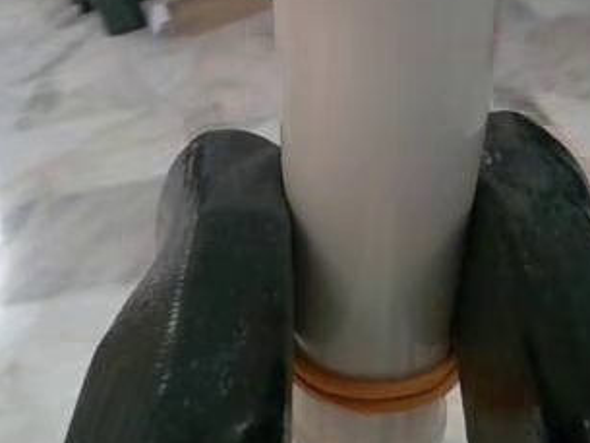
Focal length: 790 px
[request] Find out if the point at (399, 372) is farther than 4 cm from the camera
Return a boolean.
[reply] True
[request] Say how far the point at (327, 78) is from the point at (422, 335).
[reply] 3.5 cm.
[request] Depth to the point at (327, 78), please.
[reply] 6.9 cm.
